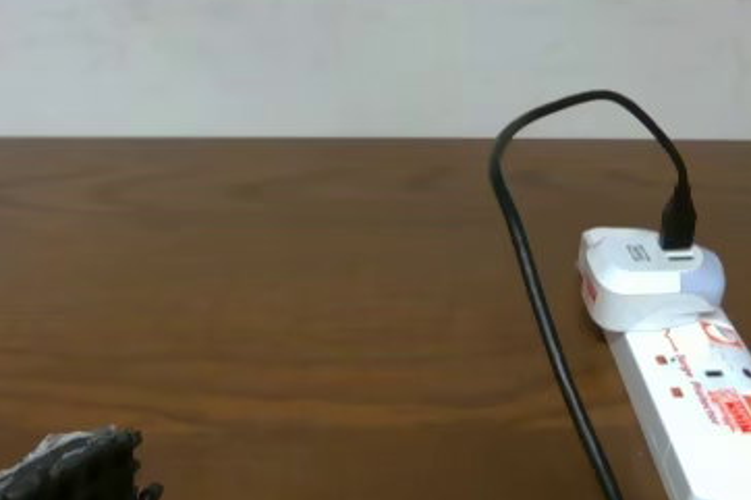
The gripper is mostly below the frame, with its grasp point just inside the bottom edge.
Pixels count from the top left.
gripper has to go right for the white adapter seen at 648,268? Reply YES or NO.
=> YES
Determine if the end effector, advanced 50 cm along its pointing direction, would still be short of the white adapter seen at 648,268. Reply YES or NO.
=> NO
